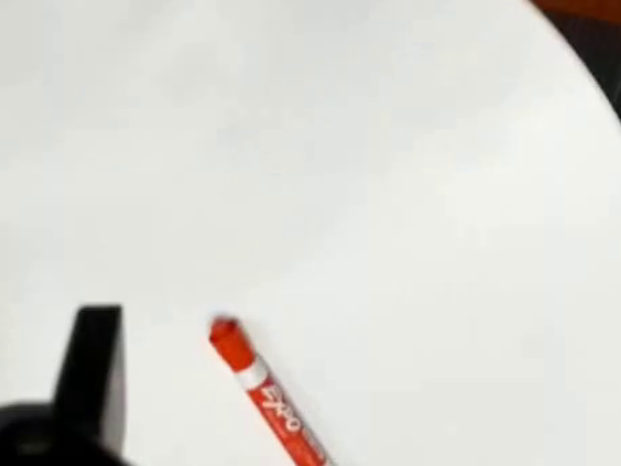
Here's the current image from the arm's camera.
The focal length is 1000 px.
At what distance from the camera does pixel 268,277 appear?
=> 53.8 cm
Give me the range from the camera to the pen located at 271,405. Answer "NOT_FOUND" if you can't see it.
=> 55.6 cm
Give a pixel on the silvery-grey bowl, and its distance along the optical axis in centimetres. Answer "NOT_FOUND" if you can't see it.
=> NOT_FOUND
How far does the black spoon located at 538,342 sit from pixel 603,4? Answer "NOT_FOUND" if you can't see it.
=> NOT_FOUND
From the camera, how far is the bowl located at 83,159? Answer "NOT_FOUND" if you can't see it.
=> NOT_FOUND
